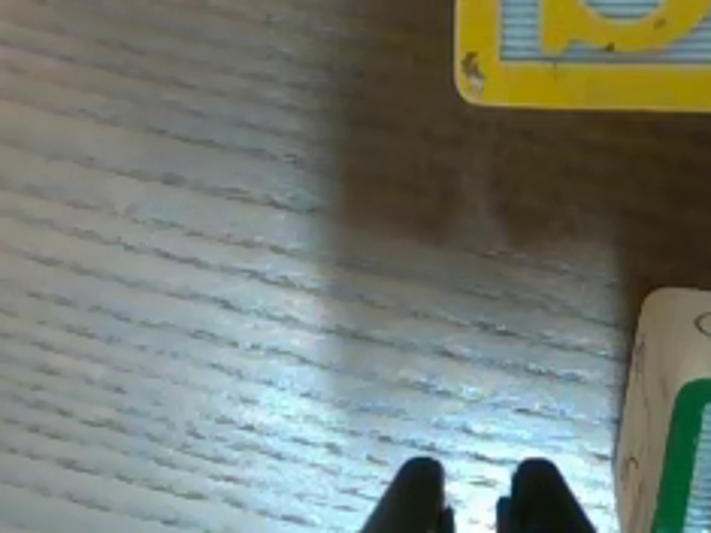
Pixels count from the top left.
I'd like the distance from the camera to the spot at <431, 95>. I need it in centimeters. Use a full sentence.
The spot at <431, 95> sits 12.0 cm from the camera.
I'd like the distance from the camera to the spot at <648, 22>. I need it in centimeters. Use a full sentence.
The spot at <648, 22> sits 8.4 cm from the camera.
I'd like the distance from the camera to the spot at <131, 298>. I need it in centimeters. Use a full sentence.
The spot at <131, 298> sits 13.3 cm from the camera.
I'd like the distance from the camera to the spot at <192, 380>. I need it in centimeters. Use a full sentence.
The spot at <192, 380> sits 13.5 cm from the camera.
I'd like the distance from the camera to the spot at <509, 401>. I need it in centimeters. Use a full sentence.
The spot at <509, 401> sits 12.8 cm from the camera.
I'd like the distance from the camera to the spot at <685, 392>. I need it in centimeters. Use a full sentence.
The spot at <685, 392> sits 9.3 cm from the camera.
